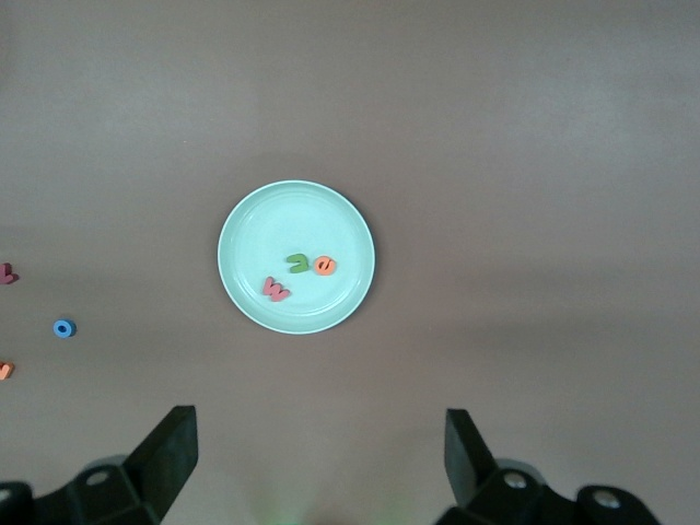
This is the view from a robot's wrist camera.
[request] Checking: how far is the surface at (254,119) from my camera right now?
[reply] 21 inches
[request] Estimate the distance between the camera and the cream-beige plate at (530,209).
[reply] I can't tell, because I don't see any cream-beige plate.
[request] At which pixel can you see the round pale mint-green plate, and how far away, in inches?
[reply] (246,235), 21 inches
